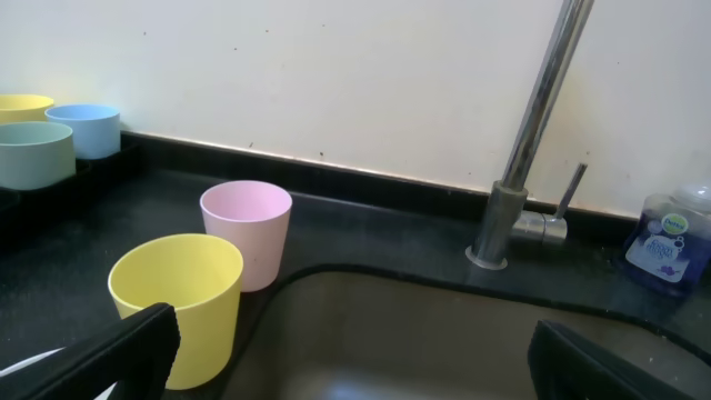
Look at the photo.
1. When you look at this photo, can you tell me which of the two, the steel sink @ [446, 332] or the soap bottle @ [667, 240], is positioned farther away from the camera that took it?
the soap bottle
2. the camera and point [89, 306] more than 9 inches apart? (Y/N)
Y
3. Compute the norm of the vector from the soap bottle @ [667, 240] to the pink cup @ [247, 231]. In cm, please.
approximately 43.1 centimeters
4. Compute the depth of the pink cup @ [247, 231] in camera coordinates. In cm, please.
approximately 28.8 centimeters
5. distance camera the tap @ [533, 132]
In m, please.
approximately 0.344 meters
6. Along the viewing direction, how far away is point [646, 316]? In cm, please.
approximately 35.7 centimeters
